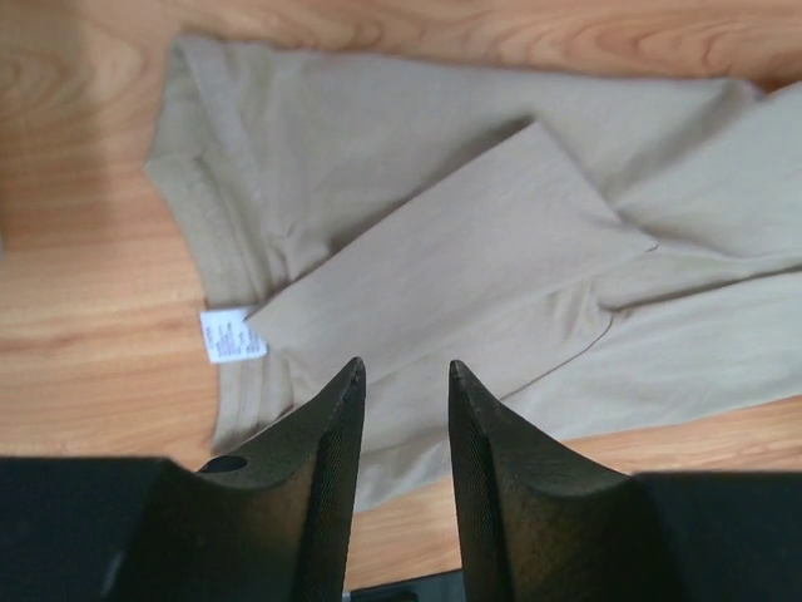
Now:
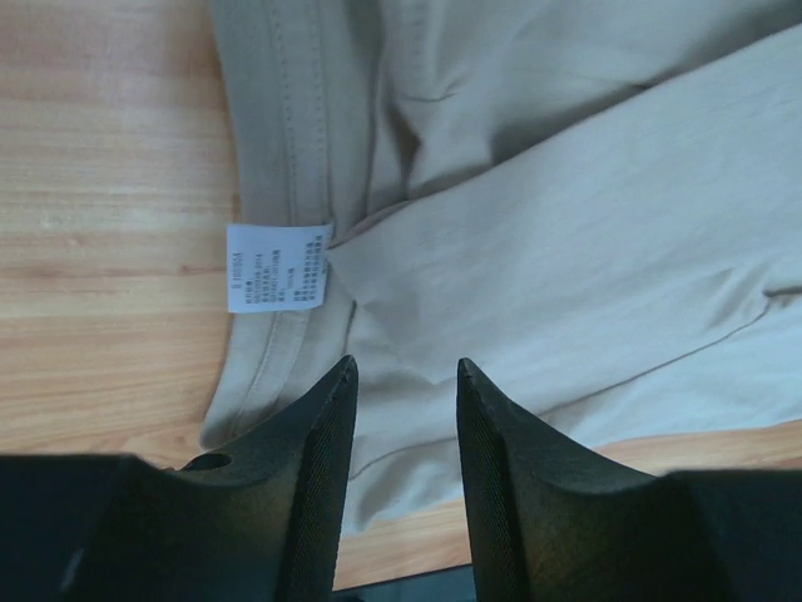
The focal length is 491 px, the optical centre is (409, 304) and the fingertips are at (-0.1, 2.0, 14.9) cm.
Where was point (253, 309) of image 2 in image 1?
[224, 360]
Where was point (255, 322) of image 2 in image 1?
[232, 370]
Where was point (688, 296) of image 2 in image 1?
[534, 318]
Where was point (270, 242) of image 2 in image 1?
[224, 319]
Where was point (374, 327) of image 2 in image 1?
[298, 368]
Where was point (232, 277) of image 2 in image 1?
[207, 342]
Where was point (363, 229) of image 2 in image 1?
[267, 303]
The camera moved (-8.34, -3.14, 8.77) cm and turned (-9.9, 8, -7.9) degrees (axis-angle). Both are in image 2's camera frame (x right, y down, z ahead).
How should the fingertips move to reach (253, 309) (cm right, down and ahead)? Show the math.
Match in image 1: (224, 360)
Lens distortion: small
Without the rotation = (224, 360) rotated by (9.9, -8, 7.9) degrees = (140, 243)
Shift in x = 140 - 253 = -113 px
Pixels from centre = 140 - 409 = -269 px
Depth = (focal length * move right - pixels from centre * move ahead) / shift = (491 * (-8.34) - (-269) * 8.77) / (-113) = (-4094.94 - (-2359.13)) / (-113) = -1735.81 / (-113) = 15.4 cm
Right of the camera = (x - centre x) * depth / focal length = (253 - 409) * 15.4 / 491 = -4.9 cm
Down from the camera = (y - centre y) * depth / focal length = (309 - 304) * 15.4 / 491 = 0.2 cm
Offset = (right, down, depth) - fingertips = (-4.9, 0.2, 15.4) - (-0.1, 2.0, 14.9) = (-4.8, -1.8, 0.5) cm
If I closed now, would that point be between the fingertips? no
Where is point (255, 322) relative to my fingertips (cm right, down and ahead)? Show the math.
Match in image 1: (232, 370)
Lens distortion: small
Without the rotation = (232, 370) rotated by (9.9, -8, 7.9) degrees = (149, 255)
Shift in x = 149 - 255 = -106 px
Pixels from centre = 149 - 409 = -260 px
Depth = (focal length * move right - pixels from centre * move ahead) / shift = (491 * (-8.34) - (-260) * 8.77) / (-106) = (-4094.94 - (-2280.2)) / (-106) = -1814.74 / (-106) = 17.1 cm
Right of the camera = (x - centre x) * depth / focal length = (255 - 409) * 17.1 / 491 = -5.4 cm
Down from the camera = (y - centre y) * depth / focal length = (322 - 304) * 17.1 / 491 = 0.6 cm
Offset = (right, down, depth) - fingertips = (-5.4, 0.6, 17.1) - (-0.1, 2.0, 14.9) = (-5.3, -1.4, 2.2) cm
If I closed now, would that point be between the fingertips? no
